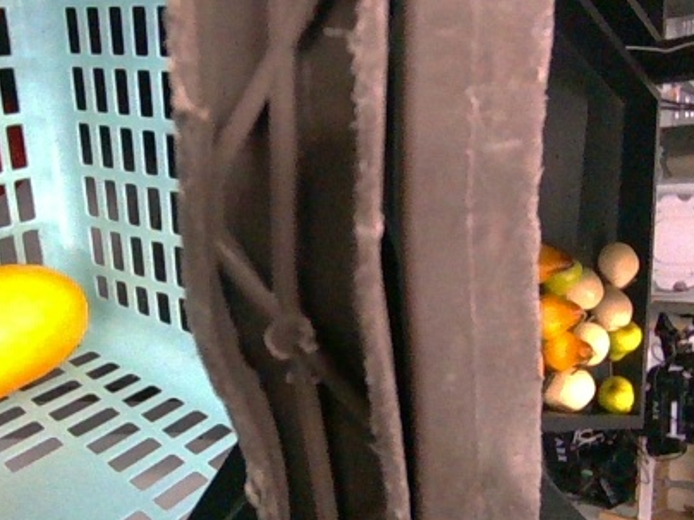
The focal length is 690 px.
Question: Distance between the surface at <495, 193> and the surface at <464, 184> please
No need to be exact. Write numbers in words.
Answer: Four millimetres

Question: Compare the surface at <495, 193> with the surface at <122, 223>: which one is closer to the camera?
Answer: The surface at <495, 193>

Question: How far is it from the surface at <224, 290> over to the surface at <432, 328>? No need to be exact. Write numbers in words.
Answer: Twenty-three millimetres

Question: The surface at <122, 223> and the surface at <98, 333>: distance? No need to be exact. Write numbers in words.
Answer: Sixty-five millimetres

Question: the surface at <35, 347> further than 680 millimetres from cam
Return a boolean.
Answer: False

